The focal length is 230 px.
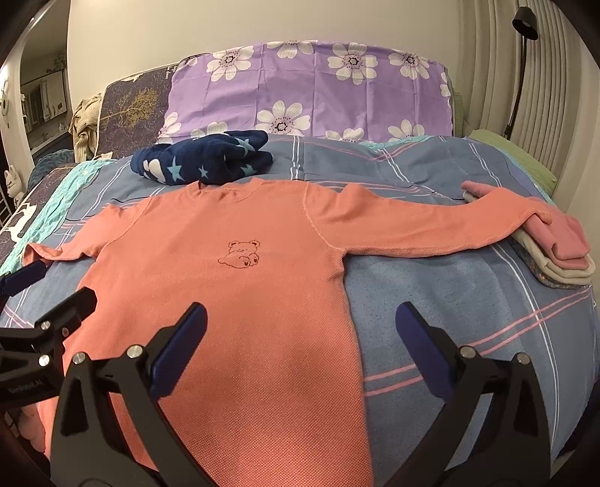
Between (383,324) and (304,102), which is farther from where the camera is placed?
(304,102)

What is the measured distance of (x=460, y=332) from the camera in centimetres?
17.9

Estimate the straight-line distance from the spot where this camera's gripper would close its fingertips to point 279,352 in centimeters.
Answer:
8.5

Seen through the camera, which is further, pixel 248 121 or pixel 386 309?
pixel 248 121

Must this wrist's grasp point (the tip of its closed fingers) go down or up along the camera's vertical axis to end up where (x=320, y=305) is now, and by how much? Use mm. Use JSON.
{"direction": "down", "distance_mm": 29}

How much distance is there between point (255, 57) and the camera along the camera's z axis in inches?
32.57

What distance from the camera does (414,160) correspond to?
61.9cm

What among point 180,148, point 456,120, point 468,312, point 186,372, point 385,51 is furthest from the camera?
point 456,120

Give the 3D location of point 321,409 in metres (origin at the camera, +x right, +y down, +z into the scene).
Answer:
(0.016, 0.132, 0.140)

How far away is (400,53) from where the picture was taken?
2.669ft

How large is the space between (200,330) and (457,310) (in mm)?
243

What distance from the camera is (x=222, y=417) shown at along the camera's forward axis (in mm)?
132

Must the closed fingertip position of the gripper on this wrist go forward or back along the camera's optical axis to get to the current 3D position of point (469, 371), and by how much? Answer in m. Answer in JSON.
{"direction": "back", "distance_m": 0.078}

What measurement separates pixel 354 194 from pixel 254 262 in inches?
7.39

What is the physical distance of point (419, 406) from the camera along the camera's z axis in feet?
0.449

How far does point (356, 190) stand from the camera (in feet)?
1.159

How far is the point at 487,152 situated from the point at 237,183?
0.792 metres

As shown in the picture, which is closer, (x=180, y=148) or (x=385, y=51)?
(x=180, y=148)

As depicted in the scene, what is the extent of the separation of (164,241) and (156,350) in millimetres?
273

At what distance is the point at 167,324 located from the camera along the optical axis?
0.195m

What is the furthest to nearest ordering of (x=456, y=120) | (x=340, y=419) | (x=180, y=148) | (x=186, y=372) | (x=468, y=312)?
1. (x=456, y=120)
2. (x=180, y=148)
3. (x=468, y=312)
4. (x=186, y=372)
5. (x=340, y=419)

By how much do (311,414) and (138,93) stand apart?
144.8cm

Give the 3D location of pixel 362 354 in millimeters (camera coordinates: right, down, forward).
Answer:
(55, 104, 182)

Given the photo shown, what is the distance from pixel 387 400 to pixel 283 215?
0.888ft

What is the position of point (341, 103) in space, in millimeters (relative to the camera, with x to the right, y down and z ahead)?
(181, -599, 891)

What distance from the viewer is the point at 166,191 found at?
432mm

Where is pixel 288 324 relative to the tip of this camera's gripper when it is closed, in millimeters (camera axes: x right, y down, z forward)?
(-13, 45, 74)
